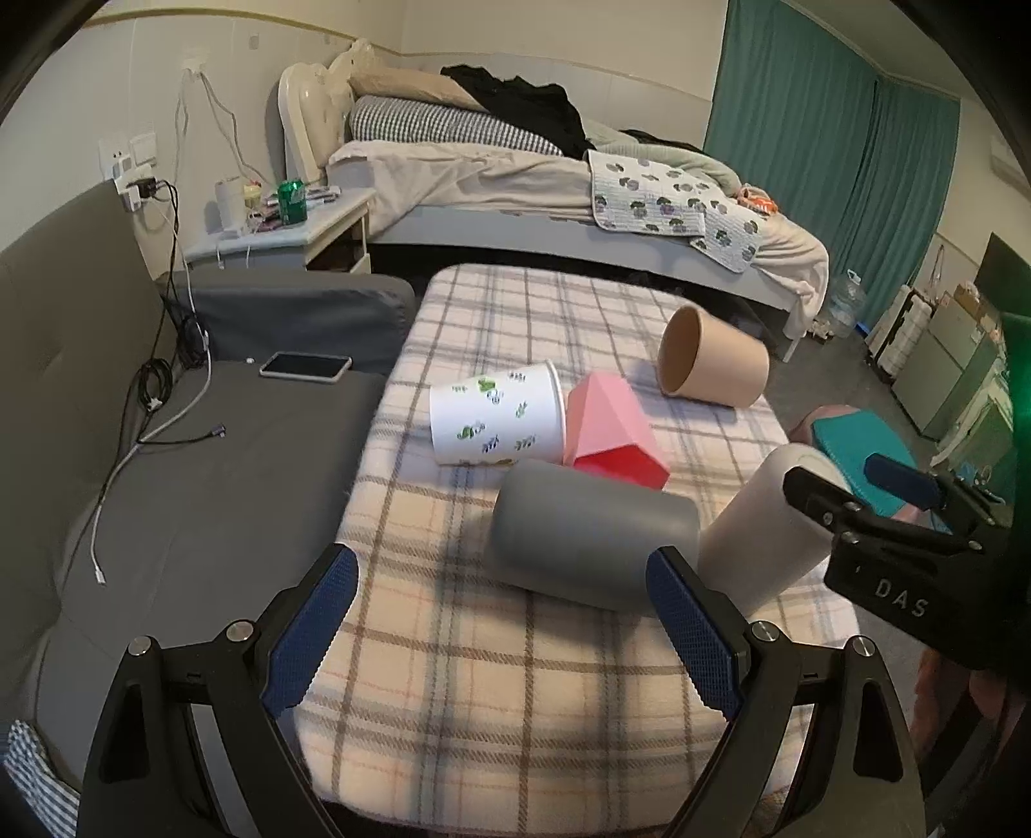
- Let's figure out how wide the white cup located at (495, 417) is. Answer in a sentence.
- I'd put it at 5.6 cm.
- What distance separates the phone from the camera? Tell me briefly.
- Roughly 62.3 cm.
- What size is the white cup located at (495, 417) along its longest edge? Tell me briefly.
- Roughly 8.1 cm.
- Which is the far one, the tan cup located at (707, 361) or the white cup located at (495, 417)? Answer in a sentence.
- My answer is the tan cup.
